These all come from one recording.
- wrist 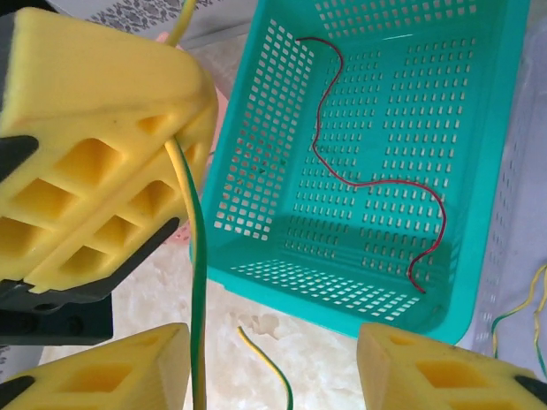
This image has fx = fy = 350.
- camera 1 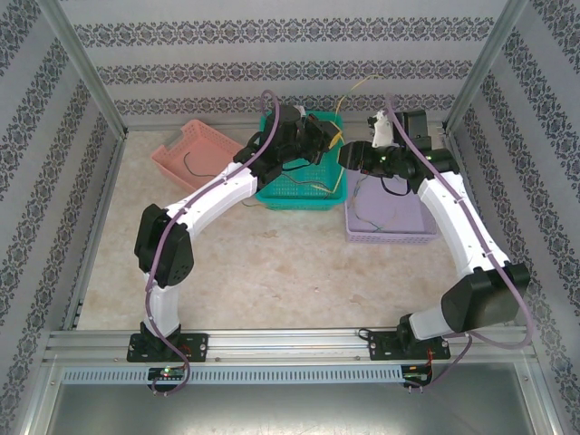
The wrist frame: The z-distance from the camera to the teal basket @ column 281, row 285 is 0.31m.
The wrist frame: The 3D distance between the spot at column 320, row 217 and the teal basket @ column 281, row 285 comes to 0.12m.
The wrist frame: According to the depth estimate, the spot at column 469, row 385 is 0.07m from the camera.
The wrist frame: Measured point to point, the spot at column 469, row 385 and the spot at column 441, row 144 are 0.32m apart.
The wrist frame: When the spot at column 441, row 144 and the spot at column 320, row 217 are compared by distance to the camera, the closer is the spot at column 441, row 144.
